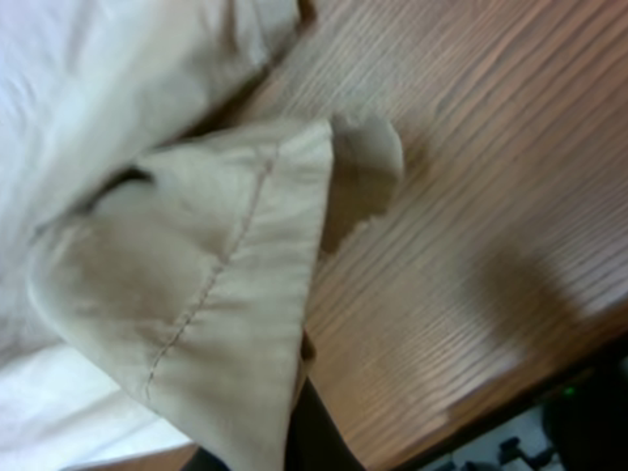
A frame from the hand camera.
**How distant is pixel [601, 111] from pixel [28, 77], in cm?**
45.0

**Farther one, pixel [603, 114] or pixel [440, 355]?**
pixel [440, 355]

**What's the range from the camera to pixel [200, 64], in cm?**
32.6

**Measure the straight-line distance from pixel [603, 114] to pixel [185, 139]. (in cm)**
29.6

